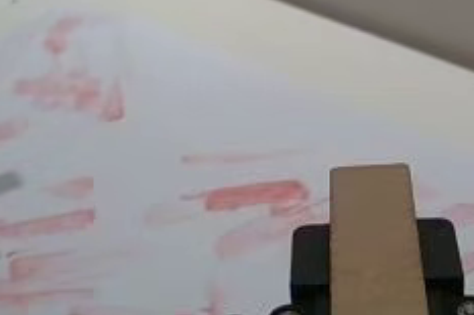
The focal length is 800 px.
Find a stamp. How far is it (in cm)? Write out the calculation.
Pixel: (375, 253)
Opposite edges: (330, 290), (426, 285)
Span in pixels = √((426 - 330)² + (290 - 285)²) = 96 px
Real span ≈ 1.8 cm
Depth = focal length · real span / span in pixels = 800 · 1.8 / 96 = 15.0 cm
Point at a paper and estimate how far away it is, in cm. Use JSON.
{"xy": [108, 185], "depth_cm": 34.0}
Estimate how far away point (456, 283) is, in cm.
15.4
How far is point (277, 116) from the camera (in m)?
0.38
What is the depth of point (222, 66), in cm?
40.6
